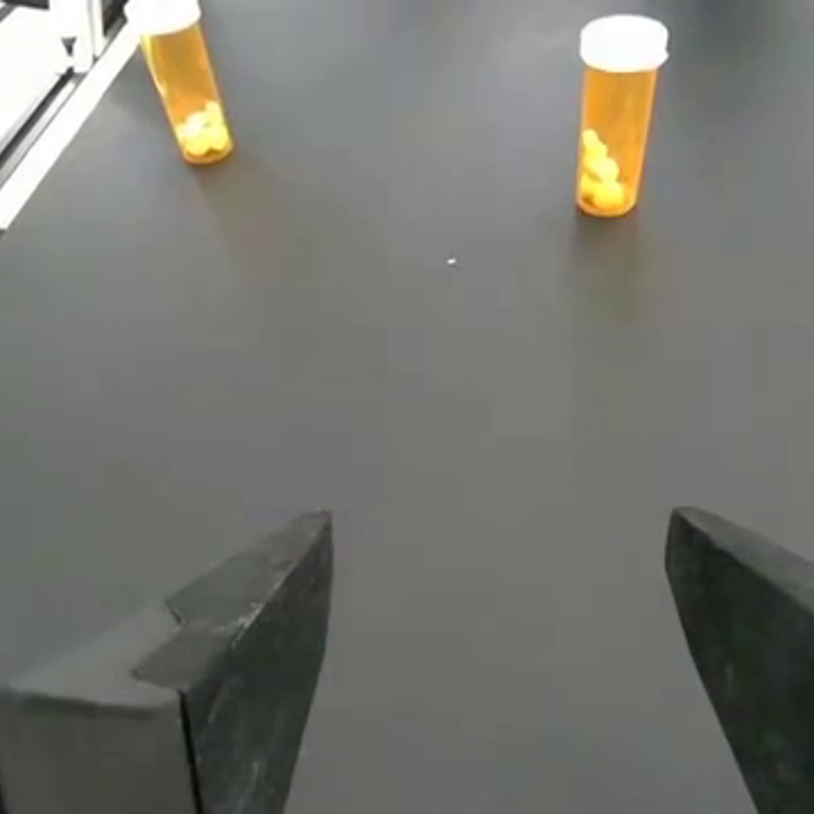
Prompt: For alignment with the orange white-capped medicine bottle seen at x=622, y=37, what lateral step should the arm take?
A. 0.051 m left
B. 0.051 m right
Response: B.

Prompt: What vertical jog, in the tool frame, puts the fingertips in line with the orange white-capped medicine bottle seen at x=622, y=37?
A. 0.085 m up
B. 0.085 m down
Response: A.

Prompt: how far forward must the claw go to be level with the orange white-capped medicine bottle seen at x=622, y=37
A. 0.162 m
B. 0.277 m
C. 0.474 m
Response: A.

